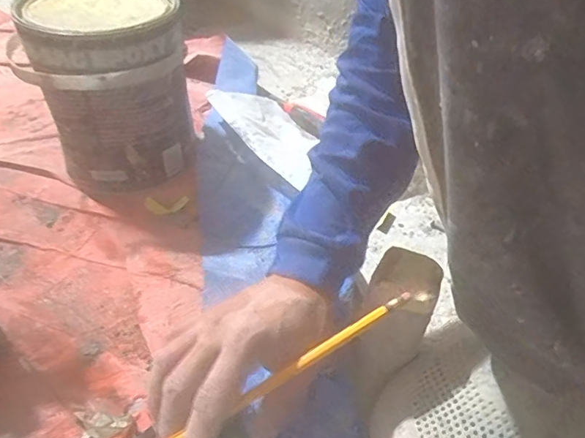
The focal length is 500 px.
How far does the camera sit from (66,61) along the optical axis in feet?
1.648

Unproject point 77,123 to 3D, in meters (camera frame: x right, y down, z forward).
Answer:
(-0.223, -0.099, 0.543)

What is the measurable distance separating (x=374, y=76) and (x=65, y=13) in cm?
37.1

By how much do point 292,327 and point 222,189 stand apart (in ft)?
1.057

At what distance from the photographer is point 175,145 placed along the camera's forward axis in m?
0.611

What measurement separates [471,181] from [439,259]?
38.3 centimetres

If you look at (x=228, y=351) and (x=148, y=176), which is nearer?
(x=228, y=351)

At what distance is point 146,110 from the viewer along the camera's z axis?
0.551 m

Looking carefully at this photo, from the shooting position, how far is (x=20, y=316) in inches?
18.01

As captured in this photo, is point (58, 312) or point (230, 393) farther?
point (58, 312)

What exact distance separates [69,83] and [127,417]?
0.313m

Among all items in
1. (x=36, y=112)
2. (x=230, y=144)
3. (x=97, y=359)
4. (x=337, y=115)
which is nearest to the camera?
(x=337, y=115)

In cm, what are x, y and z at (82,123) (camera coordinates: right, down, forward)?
(-21.7, -9.9, 54.0)

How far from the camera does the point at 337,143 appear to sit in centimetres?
37.1

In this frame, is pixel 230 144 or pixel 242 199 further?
pixel 230 144

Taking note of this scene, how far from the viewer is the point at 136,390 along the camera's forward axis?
15.99 inches

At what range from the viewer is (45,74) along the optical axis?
0.494m

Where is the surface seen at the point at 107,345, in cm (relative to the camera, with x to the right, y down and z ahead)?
(-16.2, 11.2, 44.8)

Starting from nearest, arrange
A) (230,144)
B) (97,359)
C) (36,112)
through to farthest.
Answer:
(97,359)
(230,144)
(36,112)

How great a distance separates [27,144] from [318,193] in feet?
1.594

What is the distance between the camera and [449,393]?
0.375 metres

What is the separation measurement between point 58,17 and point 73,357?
0.351 meters

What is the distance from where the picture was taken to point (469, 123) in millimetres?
165
